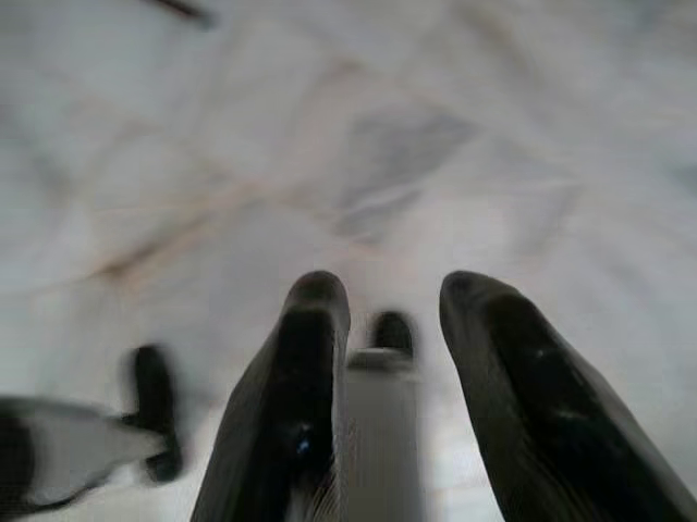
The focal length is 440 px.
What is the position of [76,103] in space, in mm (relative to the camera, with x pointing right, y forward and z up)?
(-492, 789, 276)

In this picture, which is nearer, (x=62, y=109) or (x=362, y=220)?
(x=362, y=220)

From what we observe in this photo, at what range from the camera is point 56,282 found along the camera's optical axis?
733 millimetres

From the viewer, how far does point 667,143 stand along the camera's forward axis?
2.363 ft

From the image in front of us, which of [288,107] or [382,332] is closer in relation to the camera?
[382,332]

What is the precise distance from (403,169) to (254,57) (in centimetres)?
33.7

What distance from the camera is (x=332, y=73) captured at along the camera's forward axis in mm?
750

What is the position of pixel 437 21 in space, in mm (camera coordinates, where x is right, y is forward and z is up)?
(150, 753, 405)

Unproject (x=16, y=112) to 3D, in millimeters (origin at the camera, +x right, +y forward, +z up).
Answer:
(-603, 795, 262)

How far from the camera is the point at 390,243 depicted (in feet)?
2.182

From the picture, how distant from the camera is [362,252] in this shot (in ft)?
2.189

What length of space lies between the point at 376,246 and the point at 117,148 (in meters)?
0.492

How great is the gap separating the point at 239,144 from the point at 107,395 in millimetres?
450

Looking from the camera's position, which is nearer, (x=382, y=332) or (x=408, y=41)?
(x=382, y=332)

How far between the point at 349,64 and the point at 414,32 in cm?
12.6

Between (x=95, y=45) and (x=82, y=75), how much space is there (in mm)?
62

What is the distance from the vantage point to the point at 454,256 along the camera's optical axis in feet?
2.147

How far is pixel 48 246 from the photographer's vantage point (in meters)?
0.749

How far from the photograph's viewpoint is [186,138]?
0.759 meters

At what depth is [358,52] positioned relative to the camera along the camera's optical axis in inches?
29.67

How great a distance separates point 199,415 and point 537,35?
823 millimetres
